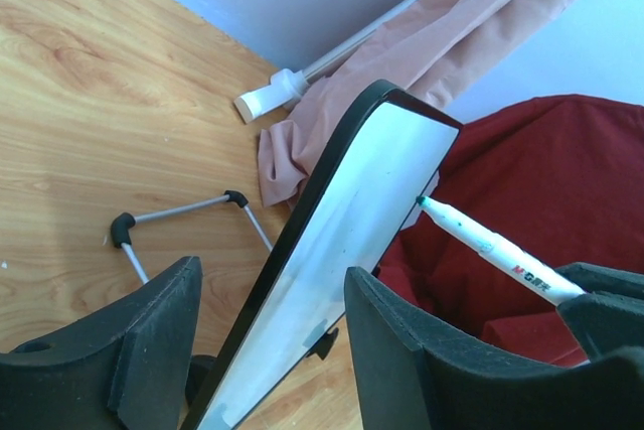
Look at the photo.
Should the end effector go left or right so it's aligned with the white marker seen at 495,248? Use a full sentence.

To grasp the white marker seen at 495,248, the jaws have to slide right.

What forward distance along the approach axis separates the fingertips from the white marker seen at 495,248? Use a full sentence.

Depth-wise, along the approach, the white marker seen at 495,248 lies in front of the fingers by 8 mm.

